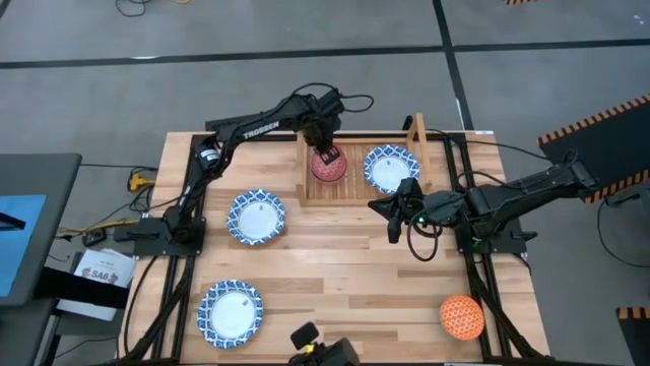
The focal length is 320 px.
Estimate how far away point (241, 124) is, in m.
0.761
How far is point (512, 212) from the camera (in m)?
0.840
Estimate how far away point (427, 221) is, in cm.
71.9
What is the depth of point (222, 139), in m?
0.743
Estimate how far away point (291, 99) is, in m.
0.801
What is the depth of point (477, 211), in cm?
67.5
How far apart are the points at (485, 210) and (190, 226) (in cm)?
76.4
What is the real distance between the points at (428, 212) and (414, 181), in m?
0.075
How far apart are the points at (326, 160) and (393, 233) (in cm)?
32.7
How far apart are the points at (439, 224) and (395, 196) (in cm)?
11.7
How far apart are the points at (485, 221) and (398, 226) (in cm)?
18.1
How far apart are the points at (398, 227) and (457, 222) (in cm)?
13.3
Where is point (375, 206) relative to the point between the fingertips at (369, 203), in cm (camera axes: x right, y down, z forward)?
1.1, 0.6, -2.3
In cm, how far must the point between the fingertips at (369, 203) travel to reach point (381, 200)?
3.2
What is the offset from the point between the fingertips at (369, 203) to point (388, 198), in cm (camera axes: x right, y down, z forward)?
4.4, -1.4, -2.1
